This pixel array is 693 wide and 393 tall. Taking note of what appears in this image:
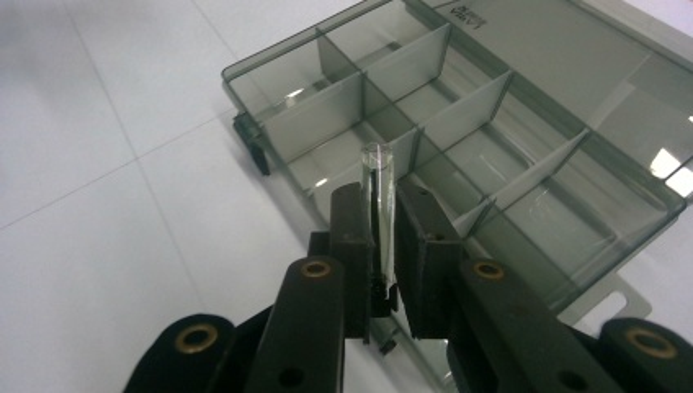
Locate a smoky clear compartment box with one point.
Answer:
(492, 138)

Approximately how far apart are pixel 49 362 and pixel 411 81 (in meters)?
0.247

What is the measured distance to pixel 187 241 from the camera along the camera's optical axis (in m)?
0.198

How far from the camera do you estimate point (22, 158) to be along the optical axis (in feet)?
0.762

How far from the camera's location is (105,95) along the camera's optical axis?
25.5 centimetres

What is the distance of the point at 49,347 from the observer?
0.176 m

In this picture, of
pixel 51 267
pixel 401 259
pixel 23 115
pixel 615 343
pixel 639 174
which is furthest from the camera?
pixel 23 115

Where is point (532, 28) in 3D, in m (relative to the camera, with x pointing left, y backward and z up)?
(-0.136, -0.258, 0.122)

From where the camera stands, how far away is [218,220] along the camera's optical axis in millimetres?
203

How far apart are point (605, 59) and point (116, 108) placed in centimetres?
34.0

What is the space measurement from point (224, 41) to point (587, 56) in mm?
263

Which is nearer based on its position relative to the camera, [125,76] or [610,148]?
[610,148]

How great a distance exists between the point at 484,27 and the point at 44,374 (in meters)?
0.337

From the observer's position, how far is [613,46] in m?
0.245

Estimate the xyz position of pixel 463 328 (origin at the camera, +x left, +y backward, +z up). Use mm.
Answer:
(-22, -66, -24)

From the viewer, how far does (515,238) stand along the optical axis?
15.1cm

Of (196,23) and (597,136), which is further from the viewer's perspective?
(196,23)

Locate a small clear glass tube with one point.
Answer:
[380,203]

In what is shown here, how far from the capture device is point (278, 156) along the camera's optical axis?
0.170 m
